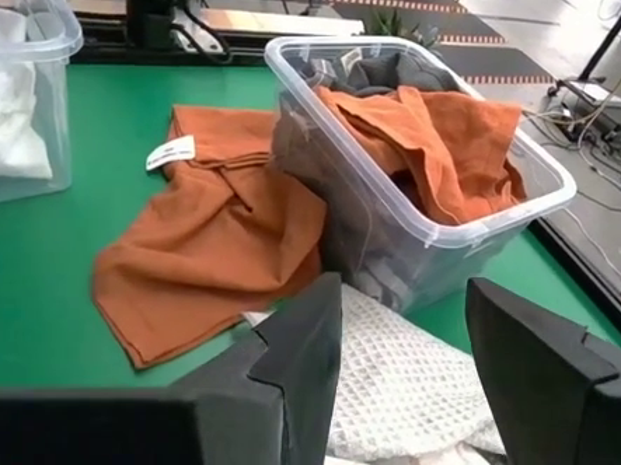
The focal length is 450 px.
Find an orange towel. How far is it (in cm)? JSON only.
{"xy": [436, 137], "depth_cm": 35.9}
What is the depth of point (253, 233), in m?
0.42
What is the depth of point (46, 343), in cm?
30.8
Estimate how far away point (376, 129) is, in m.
0.35
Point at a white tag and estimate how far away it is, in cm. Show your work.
Position in the image: (173, 153)
Edges: (146, 160), (194, 145)
Apparent span = sqrt((194 - 146)^2 + (160 - 145)^2) = 50 px
Actual span: about 5.0 cm
Distance = focal length * actual span / apparent span = 450 * 5.0 / 50 = 45.0 cm
